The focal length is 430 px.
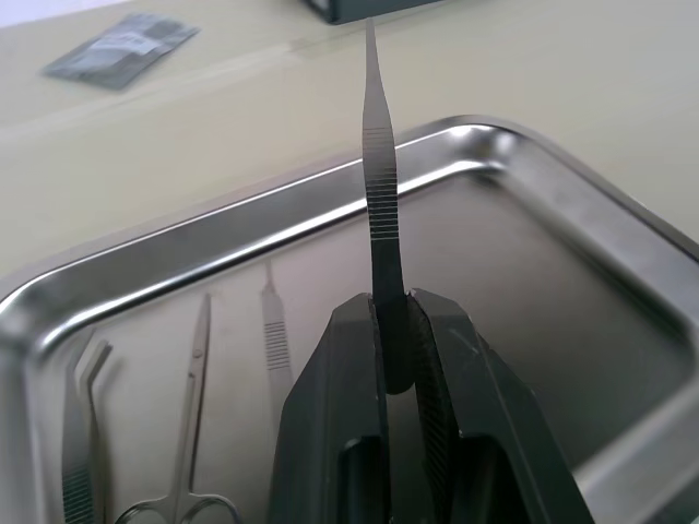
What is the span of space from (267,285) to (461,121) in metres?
0.155

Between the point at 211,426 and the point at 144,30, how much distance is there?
1.372 feet

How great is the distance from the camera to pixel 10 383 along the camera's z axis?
163 mm

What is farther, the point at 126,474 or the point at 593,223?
the point at 593,223

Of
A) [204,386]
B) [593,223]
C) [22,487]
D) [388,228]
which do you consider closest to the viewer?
[388,228]

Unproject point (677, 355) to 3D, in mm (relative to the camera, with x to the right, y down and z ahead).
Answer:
(139, 41, 180)

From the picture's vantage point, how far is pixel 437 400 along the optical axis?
6.6cm

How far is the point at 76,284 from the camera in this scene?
0.190m

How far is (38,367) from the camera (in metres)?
0.171

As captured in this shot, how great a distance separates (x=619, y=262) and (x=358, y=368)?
19.8 cm

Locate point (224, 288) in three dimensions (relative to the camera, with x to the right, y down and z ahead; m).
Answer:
(-0.062, 0.014, 0.211)

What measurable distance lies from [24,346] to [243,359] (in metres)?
0.088

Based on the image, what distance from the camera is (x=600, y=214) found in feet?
0.739

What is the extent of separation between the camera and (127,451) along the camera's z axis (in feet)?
0.532

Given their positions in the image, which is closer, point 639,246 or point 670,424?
point 670,424

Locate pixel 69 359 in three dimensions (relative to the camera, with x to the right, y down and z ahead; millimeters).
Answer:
(-119, 42, 179)

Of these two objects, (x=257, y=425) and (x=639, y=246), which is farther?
(x=639, y=246)

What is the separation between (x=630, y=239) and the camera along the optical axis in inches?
8.39

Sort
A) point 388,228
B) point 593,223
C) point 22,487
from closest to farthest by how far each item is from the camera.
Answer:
1. point 388,228
2. point 22,487
3. point 593,223

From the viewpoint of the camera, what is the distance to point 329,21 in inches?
16.10

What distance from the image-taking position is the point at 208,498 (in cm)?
15.0

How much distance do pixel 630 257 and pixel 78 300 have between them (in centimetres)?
26.1

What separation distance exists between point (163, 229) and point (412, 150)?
0.142 meters
